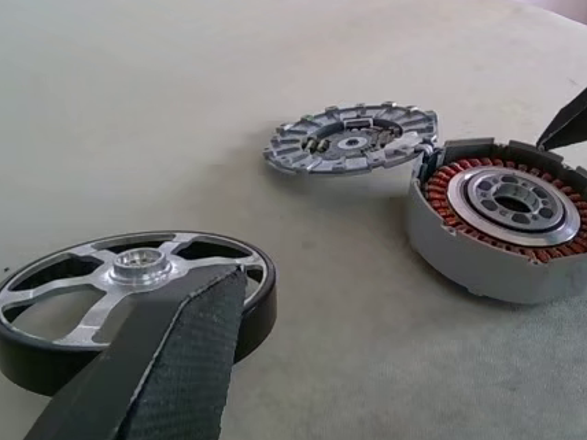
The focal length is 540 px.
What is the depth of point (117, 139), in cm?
27.9
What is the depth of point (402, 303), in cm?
21.3
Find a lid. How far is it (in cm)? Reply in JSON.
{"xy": [362, 137], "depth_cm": 28.2}
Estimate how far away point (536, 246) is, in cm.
21.3
